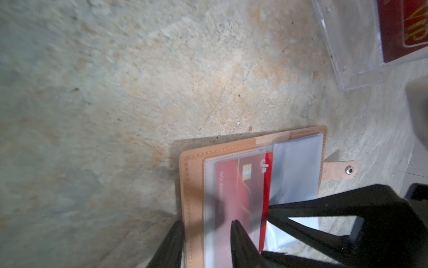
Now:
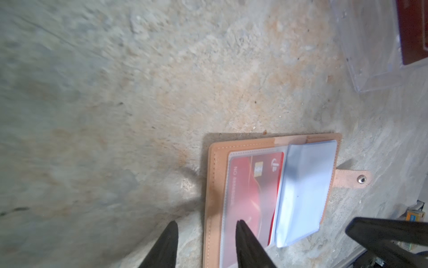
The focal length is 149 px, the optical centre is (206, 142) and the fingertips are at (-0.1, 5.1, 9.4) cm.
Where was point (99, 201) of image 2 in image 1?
[50, 209]
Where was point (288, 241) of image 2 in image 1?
[280, 244]
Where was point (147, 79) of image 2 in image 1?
[110, 62]
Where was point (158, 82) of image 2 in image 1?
[124, 66]
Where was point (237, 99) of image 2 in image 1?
[218, 91]
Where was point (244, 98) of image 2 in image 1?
[227, 90]
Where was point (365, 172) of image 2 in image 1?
[352, 162]
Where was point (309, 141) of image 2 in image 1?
[293, 137]
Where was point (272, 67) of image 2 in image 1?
[256, 58]
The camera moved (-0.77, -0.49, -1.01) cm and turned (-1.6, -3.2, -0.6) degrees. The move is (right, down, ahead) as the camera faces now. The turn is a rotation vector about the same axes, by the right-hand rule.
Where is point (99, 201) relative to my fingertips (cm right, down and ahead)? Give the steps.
Same point in image 1: (50, 209)
Lens distortion: small
Without the rotation = (50, 209) rotated by (1.6, 3.2, 0.6) degrees = (67, 199)
Disparity in x = 67 − 99 = -32 px
Pixels from centre = 67 − 206 = -139 px
Depth = (focal length × move right − pixels from centre × move ahead) ÷ disparity = (149 × (-0.77) − (-139) × (-1.01)) ÷ (-32) = (-114.73 − 140.39) ÷ (-32) = -255.12 ÷ (-32) = 8.0 cm
Right of the camera ≈ -5.7 cm
Down from the camera ≈ 2.9 cm
Offset = (right, down, depth) − fingertips = (-5.7, 2.9, 8.0) − (-0.1, 5.1, 9.4) = (-5.6, -2.2, -1.4) cm
Is that point where the fingertips would close? no
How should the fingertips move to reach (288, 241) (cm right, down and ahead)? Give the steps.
Same point in image 1: (280, 244)
Lens distortion: small
Without the rotation = (280, 244) rotated by (1.6, 3.2, 0.6) degrees = (288, 242)
Disparity in y = 242 − 241 = 1 px, too small to triangulate
Depth by eye ≈ 15.0 cm
Right of the camera ≈ 8.3 cm
Down from the camera ≈ 9.3 cm
Offset = (right, down, depth) − fingertips = (8.3, 9.3, 15.0) − (-0.1, 5.1, 9.4) = (8.4, 4.2, 5.6) cm
Is that point where the fingertips would close? no
